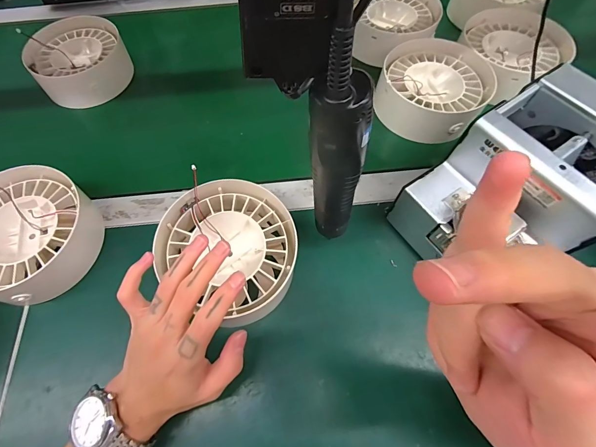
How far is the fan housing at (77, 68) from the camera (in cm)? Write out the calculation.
Edges: (27, 71), (117, 29)
Physical size ~ 15.9 cm
Size in pixels = sqrt((117 - 27)**2 + (71 - 29)**2) = 99 px
Focal length ~ 330 px
Depth = focal length * physical size / size in pixels = 330 * 15.9 / 99 = 53.0 cm
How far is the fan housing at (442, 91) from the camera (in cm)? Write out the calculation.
Edges: (374, 91), (496, 91)
Physical size ~ 16.9 cm
Size in pixels = 496 - 374 = 122 px
Depth = focal length * physical size / size in pixels = 330 * 16.9 / 122 = 45.7 cm
